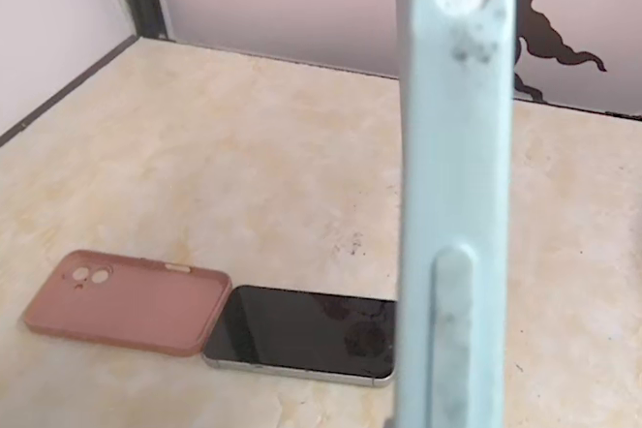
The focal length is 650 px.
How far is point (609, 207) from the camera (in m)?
0.61
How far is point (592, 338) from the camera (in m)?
0.50
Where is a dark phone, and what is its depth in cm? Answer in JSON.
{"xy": [305, 334], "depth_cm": 49.6}
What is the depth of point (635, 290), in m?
0.54
